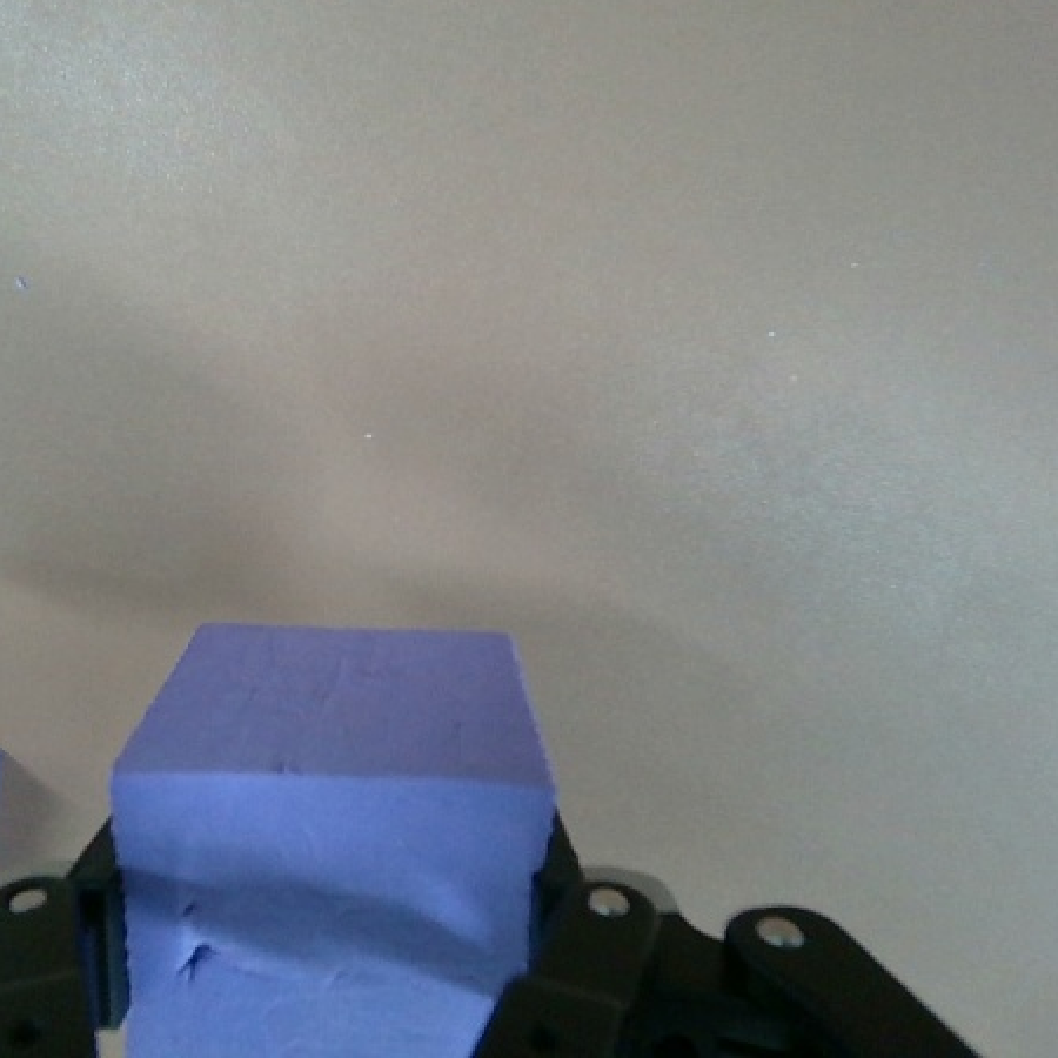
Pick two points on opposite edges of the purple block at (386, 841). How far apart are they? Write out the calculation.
Real size: about 5.7 cm
Opposite edges: (118, 841), (546, 841)
Apparent size = 546 - 118 = 428 px
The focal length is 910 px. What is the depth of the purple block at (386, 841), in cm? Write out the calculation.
Depth = focal length * real size / apparent size = 910 * 5.7 / 428 = 12.1 cm
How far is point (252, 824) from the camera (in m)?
0.118
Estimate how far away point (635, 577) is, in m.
0.278
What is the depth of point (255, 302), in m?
0.257
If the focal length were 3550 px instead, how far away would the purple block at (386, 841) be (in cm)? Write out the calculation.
Depth = focal length * real size / apparent size = 3550 * 5.7 / 428 = 47.3 cm
